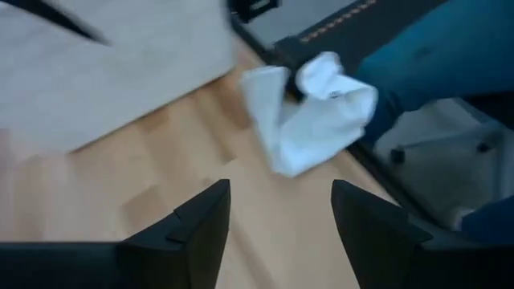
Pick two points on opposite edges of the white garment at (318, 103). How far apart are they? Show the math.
Real span ≈ 11.9 cm
Edges: (256, 129), (367, 84)
Span in the image = sqrt((367 - 256)^2 + (129 - 84)^2) = 120 px
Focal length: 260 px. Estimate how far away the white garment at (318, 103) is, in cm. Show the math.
Depth = focal length * real span / span in the image = 260 * 11.9 / 120 = 25.8 cm
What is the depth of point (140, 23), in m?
0.250
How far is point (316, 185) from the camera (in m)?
0.248
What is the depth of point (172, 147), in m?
0.307
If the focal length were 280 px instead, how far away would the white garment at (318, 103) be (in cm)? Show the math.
Depth = focal length * real span / span in the image = 280 * 11.9 / 120 = 27.8 cm
